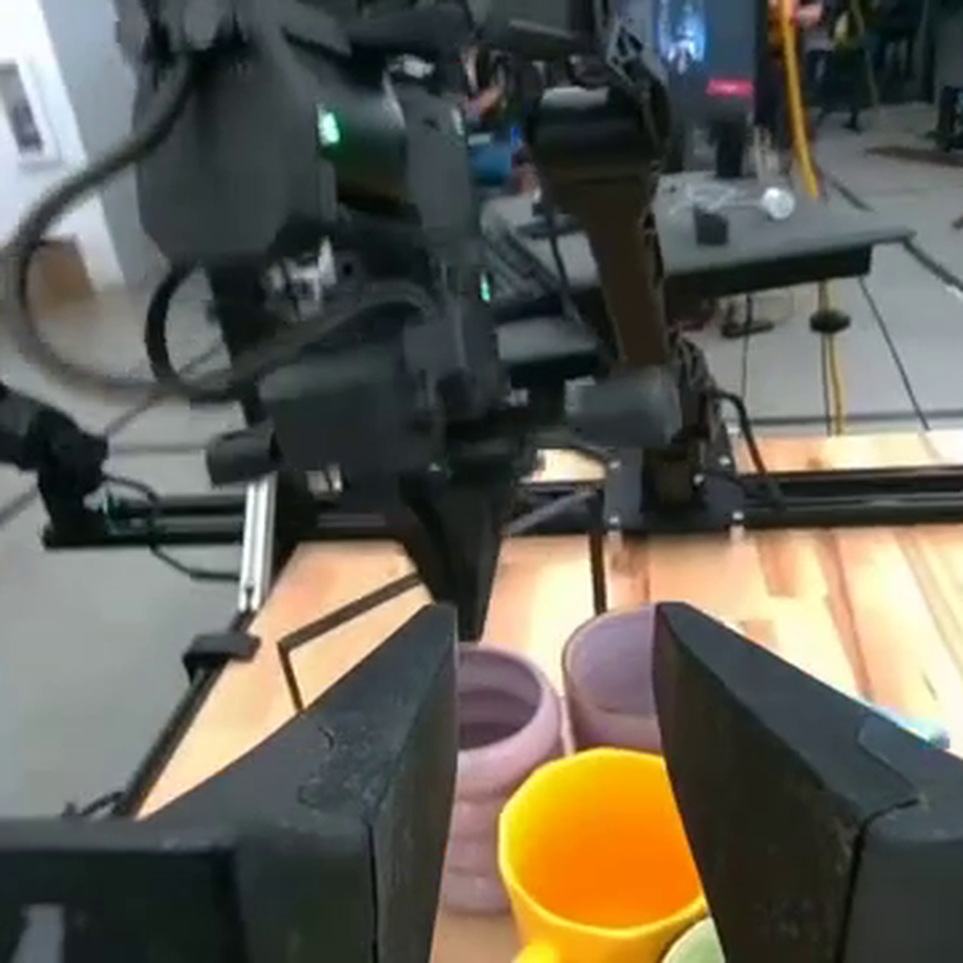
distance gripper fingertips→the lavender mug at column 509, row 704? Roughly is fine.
Looks like 13 inches.
